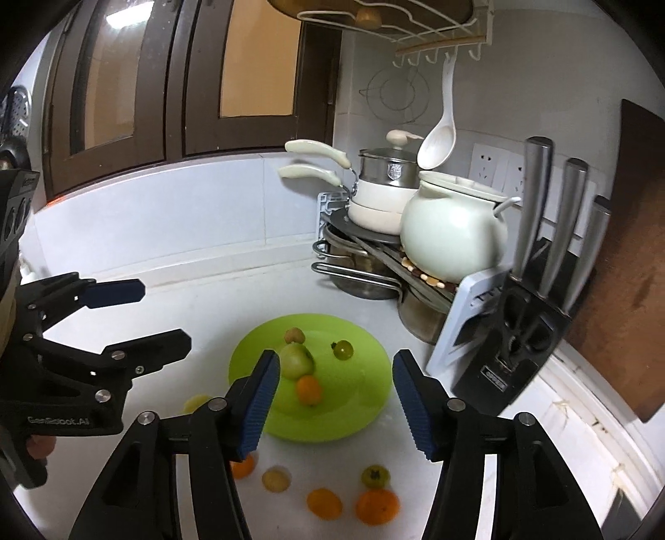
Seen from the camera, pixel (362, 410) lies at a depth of 11.0 in.
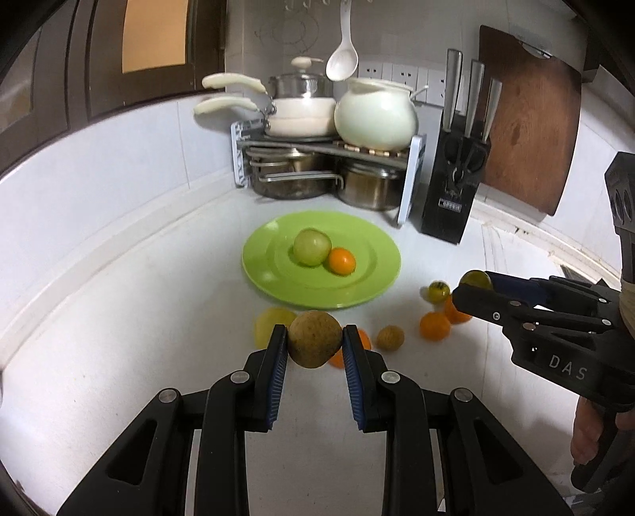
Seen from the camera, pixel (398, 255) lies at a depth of 13.0 in.
